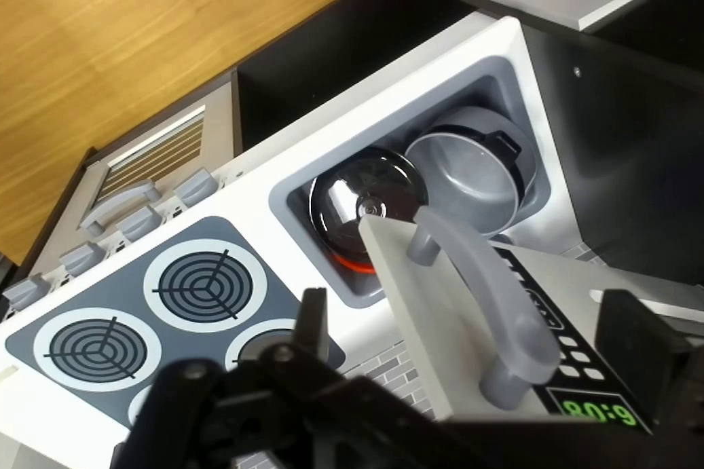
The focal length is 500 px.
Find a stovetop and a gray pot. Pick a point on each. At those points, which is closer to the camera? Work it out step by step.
Stovetop: pixel (196, 303), depth ≈ 51.0 cm
Gray pot: pixel (473, 184), depth ≈ 57.9 cm
Comparison: 51.0 < 57.9
Closer: stovetop
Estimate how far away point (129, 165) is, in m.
0.763
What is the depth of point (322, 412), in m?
0.092
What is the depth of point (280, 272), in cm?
51.5
